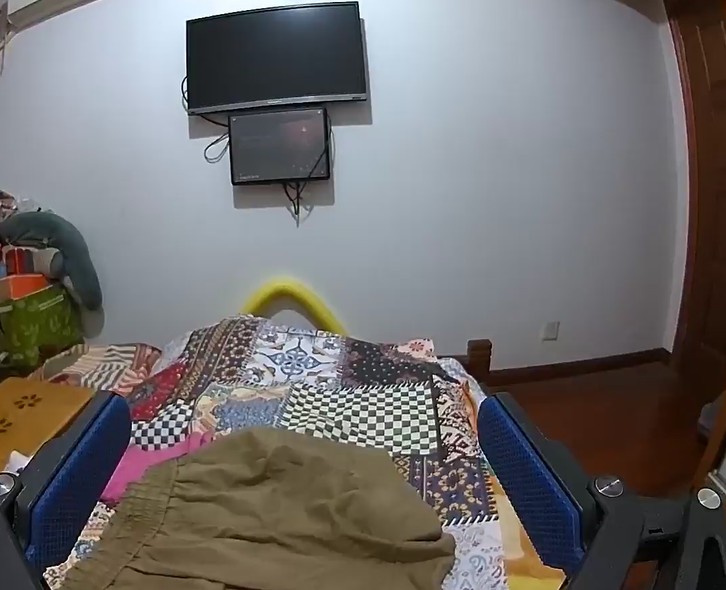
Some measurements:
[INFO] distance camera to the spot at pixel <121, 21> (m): 1.37
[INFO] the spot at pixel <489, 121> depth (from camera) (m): 1.58
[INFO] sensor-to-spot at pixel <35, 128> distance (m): 1.45
